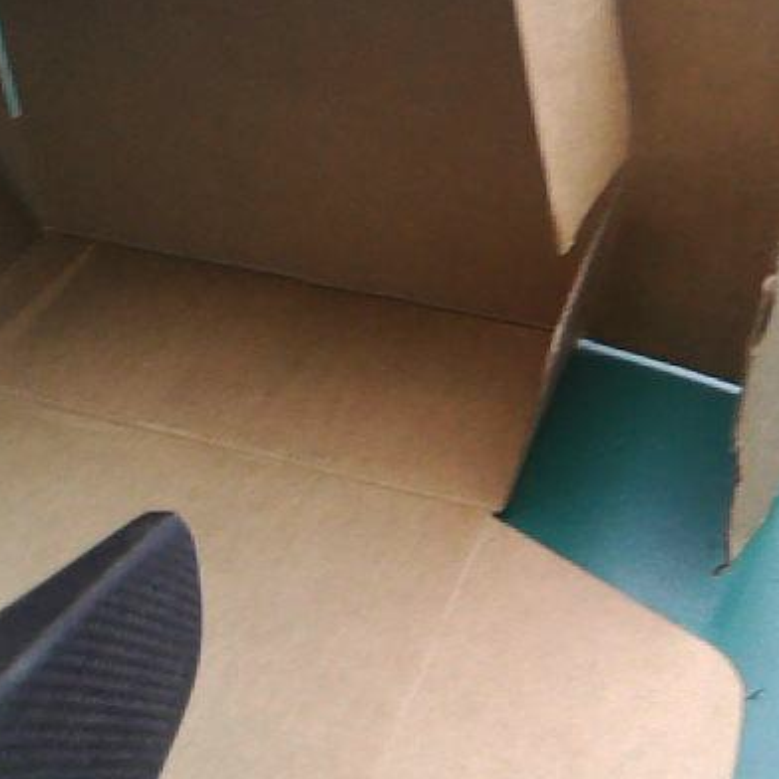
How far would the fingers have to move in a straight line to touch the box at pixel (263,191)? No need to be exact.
about 321 mm
